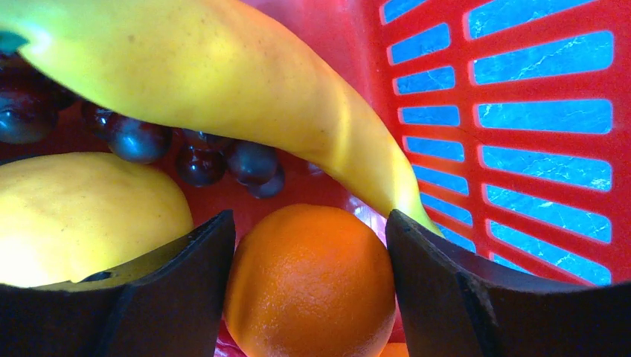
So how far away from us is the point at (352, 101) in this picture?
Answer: About 11.9 cm from the camera.
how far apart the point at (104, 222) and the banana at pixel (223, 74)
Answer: I'd say 6.0 cm.
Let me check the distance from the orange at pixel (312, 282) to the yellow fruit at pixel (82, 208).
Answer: Roughly 7.7 cm in a straight line.
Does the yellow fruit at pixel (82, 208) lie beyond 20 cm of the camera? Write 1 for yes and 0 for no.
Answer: 0
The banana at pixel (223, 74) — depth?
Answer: I'd say 8.3 cm.
